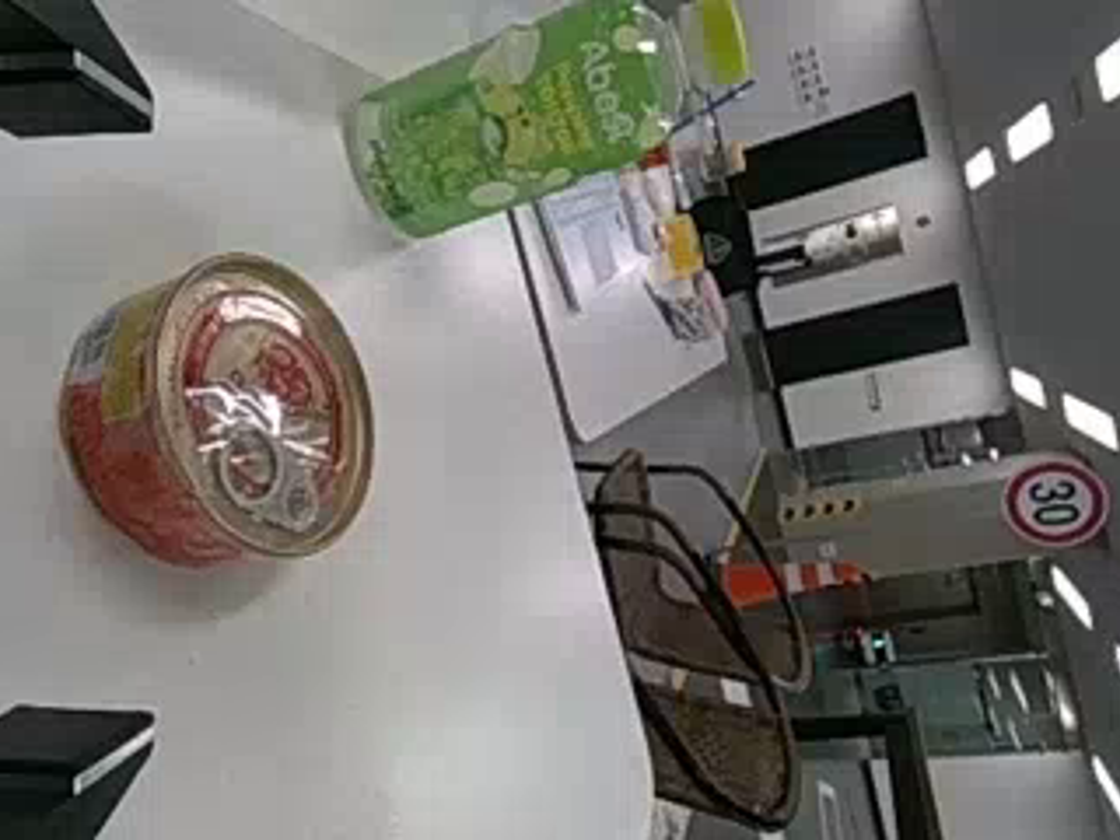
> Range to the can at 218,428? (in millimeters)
172 mm.
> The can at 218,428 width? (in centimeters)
7.9 cm.
